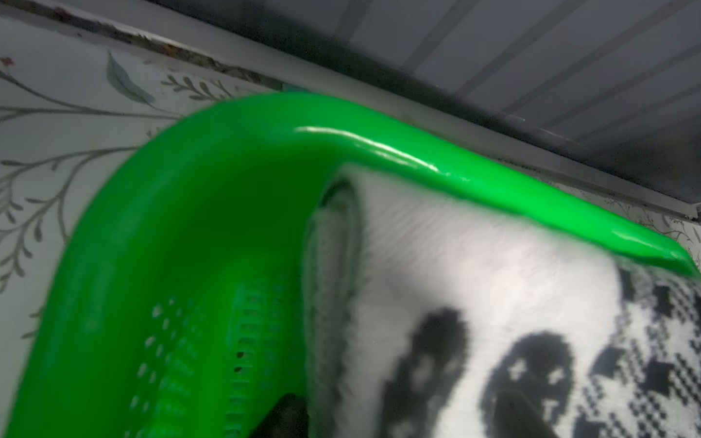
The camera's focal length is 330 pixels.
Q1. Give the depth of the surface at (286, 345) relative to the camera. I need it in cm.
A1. Around 18.1 cm.

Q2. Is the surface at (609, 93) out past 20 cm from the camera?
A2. Yes

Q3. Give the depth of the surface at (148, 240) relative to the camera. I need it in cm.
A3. Maybe 8.8 cm.

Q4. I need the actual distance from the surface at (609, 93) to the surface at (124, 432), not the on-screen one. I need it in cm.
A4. About 35.7 cm, straight-line.

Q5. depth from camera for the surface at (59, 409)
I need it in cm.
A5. Depth: 7.6 cm.

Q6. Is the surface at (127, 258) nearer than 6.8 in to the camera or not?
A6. Yes

